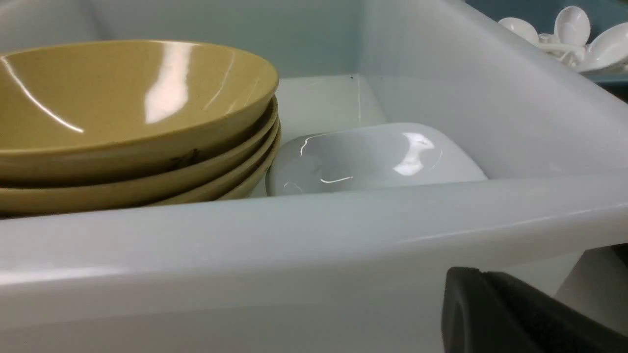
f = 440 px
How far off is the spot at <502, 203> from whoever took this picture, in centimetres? around 13.6 cm
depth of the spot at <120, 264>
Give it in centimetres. around 11.9 cm
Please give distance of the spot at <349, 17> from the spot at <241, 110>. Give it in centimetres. around 37.6 cm
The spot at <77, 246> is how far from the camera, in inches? around 4.9 in
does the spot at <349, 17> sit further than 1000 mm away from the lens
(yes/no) no
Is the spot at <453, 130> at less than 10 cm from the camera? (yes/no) no
